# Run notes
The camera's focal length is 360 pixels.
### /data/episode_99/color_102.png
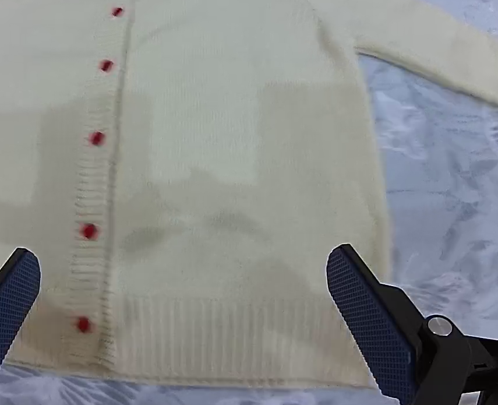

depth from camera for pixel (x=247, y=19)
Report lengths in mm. 366
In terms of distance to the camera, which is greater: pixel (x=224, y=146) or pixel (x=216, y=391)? pixel (x=224, y=146)
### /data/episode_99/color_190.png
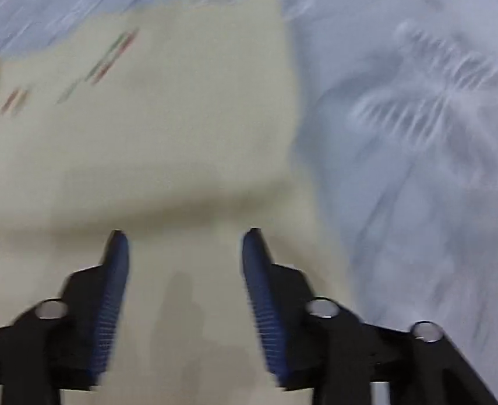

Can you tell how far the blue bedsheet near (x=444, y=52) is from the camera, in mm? 225
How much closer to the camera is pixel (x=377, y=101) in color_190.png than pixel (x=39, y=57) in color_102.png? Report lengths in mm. 110
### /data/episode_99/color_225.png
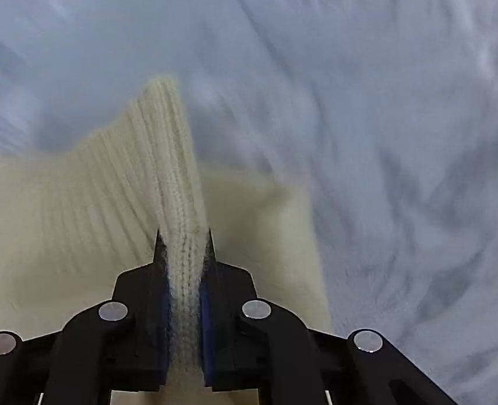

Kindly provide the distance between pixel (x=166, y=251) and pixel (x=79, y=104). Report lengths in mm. 132
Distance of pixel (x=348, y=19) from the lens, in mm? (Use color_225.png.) 163
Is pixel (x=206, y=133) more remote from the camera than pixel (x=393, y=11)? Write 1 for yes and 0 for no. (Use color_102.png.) 0
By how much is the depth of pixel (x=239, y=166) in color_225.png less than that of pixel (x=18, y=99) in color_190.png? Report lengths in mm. 139
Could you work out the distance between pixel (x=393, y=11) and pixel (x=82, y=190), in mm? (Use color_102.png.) 421
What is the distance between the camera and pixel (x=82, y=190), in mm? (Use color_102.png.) 289
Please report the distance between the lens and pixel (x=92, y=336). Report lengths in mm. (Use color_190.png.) 72
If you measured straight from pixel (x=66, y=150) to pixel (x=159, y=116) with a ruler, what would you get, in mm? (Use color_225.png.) 86
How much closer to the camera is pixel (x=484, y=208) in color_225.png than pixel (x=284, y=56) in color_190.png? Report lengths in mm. 121
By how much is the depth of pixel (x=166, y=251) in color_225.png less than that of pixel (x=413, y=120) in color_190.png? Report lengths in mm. 97
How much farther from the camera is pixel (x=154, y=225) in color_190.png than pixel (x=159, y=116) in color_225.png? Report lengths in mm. 75
